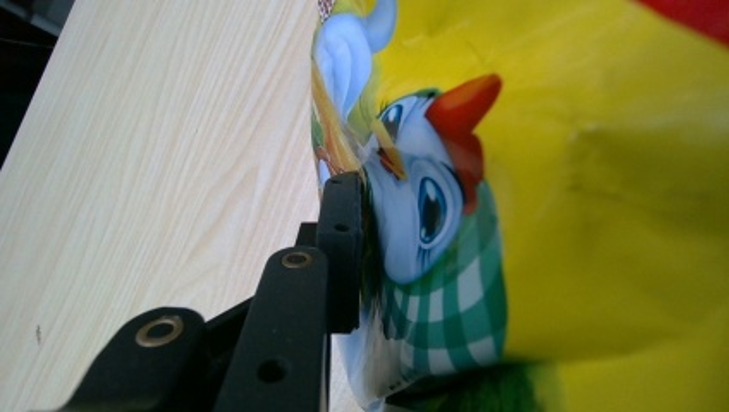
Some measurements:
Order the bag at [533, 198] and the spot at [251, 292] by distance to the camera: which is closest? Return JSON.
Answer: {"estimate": "bag at [533, 198]"}
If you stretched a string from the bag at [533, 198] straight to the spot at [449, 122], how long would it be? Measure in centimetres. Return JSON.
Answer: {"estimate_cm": 2.0}
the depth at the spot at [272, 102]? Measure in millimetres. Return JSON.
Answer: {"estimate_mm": 205}
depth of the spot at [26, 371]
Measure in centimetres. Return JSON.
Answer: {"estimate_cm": 27.8}
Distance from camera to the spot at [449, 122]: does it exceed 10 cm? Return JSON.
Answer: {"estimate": false}
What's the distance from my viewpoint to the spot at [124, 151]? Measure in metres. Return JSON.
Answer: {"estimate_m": 0.273}
